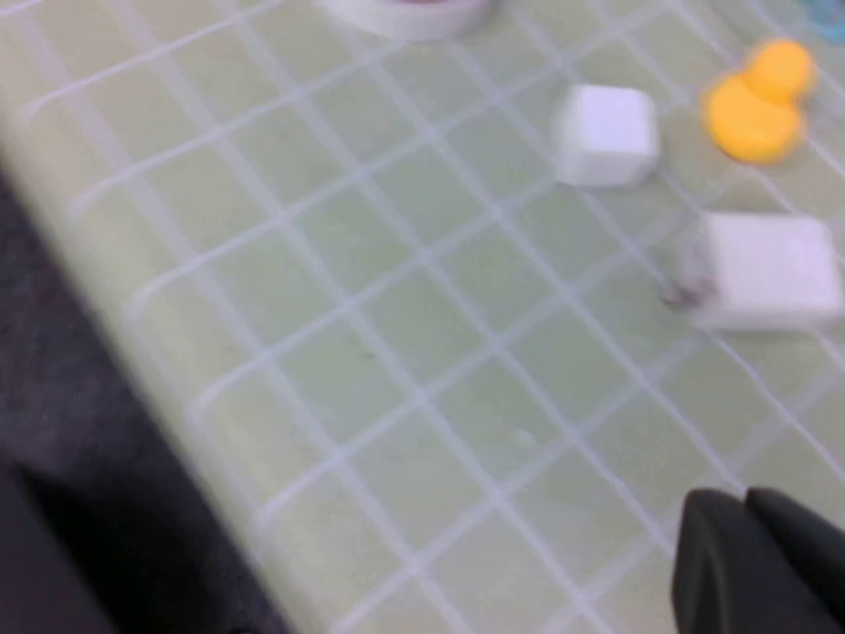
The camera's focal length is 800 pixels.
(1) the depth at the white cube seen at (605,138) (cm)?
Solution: 33.8 cm
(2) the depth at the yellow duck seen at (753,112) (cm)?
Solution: 36.5 cm
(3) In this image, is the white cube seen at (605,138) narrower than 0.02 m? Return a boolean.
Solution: False
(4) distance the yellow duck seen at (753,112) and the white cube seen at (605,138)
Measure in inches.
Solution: 3.2 in
